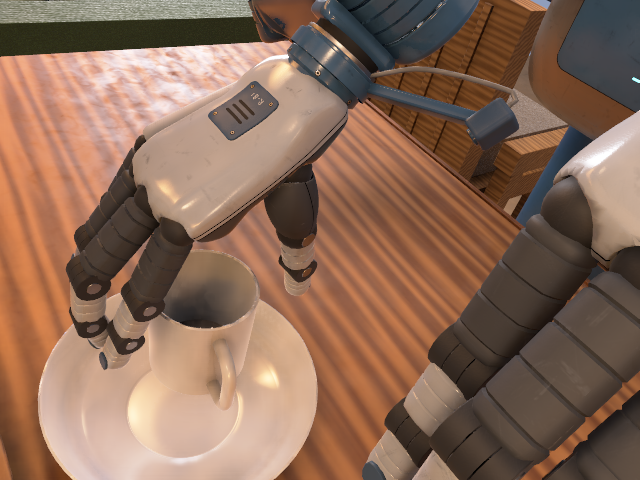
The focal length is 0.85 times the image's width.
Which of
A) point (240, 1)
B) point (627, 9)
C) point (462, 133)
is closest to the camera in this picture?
point (627, 9)

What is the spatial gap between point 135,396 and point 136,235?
235mm

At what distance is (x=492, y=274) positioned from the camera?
180mm

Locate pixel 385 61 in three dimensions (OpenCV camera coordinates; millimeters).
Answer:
(44, -120, 368)

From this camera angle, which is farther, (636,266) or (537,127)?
(537,127)

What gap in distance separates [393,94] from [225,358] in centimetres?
22.7

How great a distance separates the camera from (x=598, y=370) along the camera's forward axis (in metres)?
0.143

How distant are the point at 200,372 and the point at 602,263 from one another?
356 millimetres

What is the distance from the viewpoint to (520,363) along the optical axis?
153 mm

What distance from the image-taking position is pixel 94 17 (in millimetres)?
1674

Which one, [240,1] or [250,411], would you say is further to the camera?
[240,1]

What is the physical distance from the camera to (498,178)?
66.84 inches

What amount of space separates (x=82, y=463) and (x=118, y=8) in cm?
167.7

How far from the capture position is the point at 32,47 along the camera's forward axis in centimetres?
160.4

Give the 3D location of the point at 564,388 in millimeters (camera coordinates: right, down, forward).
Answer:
(65, 40, 146)

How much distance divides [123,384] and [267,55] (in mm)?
850

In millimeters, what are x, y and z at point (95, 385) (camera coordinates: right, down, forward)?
(-209, 135, 507)

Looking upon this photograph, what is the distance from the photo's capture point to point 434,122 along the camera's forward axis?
5.474 ft

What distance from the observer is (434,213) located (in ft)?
2.830

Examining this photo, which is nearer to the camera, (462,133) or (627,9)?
(627,9)

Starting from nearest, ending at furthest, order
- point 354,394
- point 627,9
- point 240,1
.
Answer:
point 354,394 → point 627,9 → point 240,1

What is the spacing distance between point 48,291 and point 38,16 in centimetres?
133.9

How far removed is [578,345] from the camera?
5.78 inches
